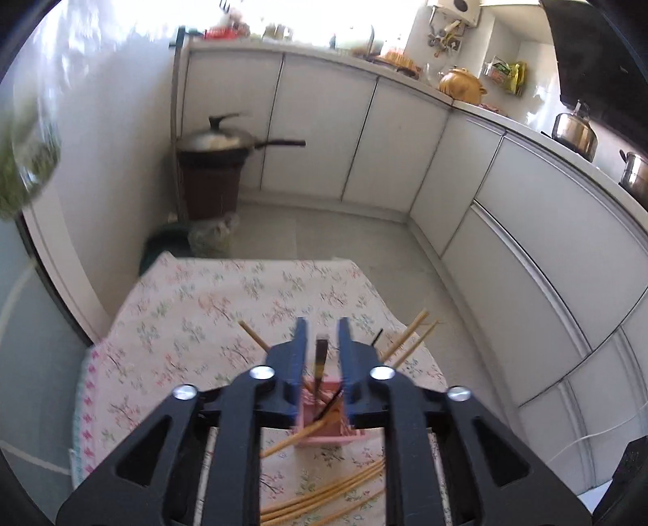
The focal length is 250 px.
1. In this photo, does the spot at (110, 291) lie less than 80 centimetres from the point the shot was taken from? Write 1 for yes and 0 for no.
1
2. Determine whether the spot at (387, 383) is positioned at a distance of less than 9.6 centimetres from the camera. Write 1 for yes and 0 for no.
1
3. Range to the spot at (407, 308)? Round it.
About 90 centimetres
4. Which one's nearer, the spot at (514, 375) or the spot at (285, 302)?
The spot at (285, 302)
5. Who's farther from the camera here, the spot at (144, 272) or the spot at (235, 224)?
The spot at (235, 224)
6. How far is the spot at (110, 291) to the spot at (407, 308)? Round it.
About 101 centimetres
